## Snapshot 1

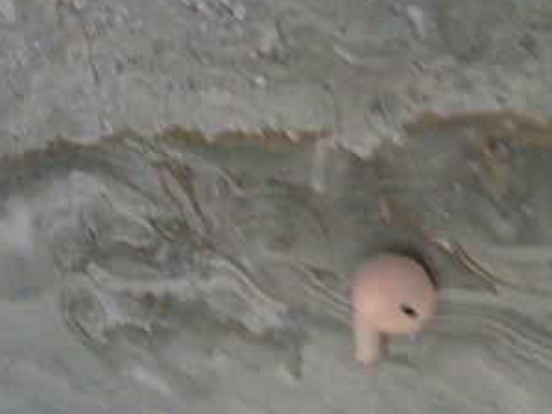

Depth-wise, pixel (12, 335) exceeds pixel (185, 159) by 111mm.
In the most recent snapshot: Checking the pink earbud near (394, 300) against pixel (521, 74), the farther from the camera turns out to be the pink earbud near (394, 300).
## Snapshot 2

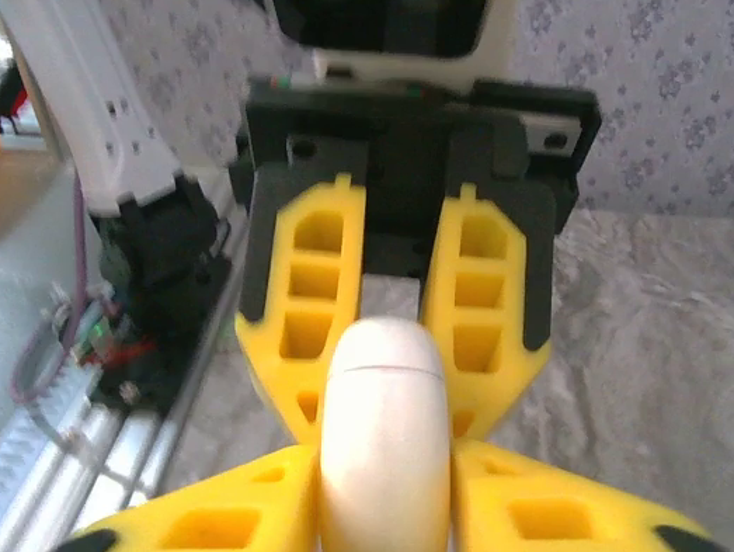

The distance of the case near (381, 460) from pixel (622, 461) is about 414mm.
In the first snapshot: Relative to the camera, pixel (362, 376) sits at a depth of 168mm.
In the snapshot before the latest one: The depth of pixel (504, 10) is 107mm.
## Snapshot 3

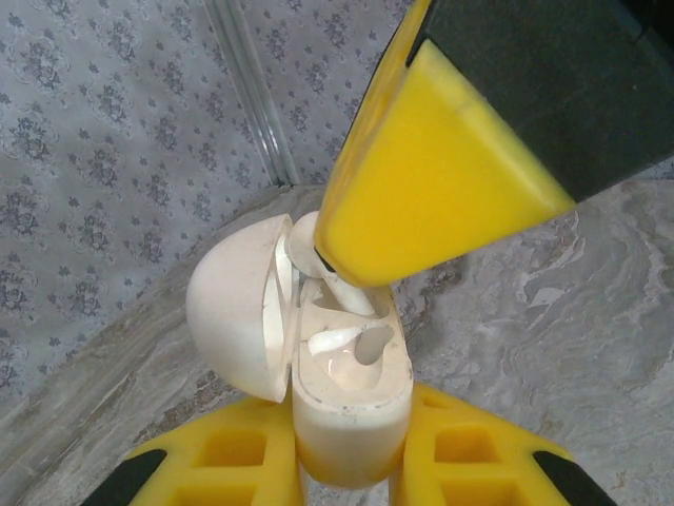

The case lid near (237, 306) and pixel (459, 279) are 393mm apart.
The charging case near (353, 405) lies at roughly 62mm from the camera.
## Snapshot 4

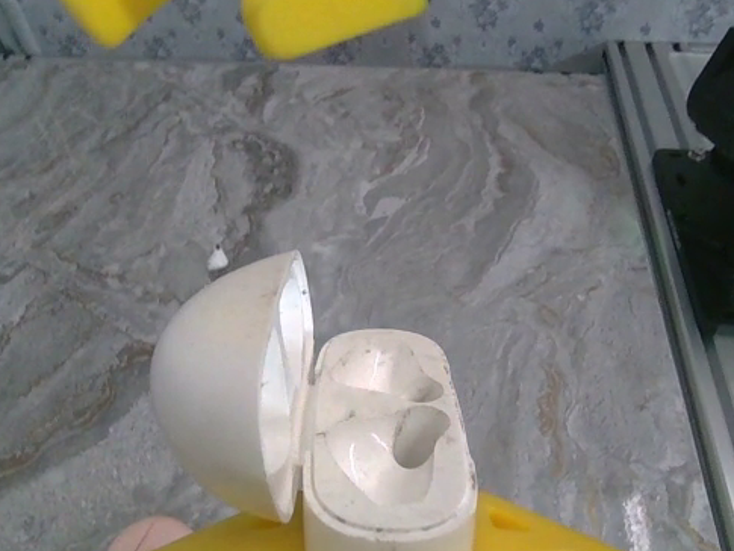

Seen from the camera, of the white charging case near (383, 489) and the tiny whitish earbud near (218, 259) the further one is the tiny whitish earbud.
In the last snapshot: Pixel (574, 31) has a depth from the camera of 675mm.
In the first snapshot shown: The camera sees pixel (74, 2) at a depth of 172mm.
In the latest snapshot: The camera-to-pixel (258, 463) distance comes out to 61mm.
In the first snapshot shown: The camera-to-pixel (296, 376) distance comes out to 185mm.
